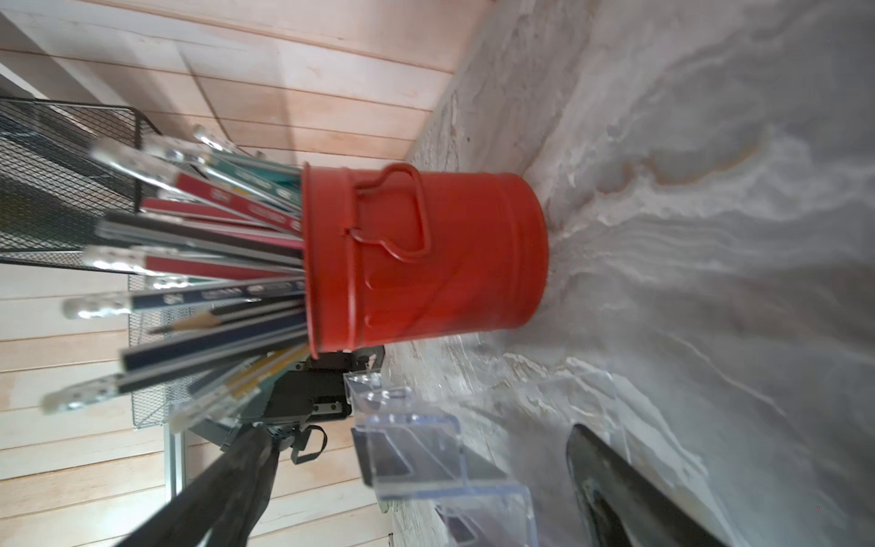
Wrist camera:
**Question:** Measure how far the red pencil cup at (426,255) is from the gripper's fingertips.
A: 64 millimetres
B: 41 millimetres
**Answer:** A

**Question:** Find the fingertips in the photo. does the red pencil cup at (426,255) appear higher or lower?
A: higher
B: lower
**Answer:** A

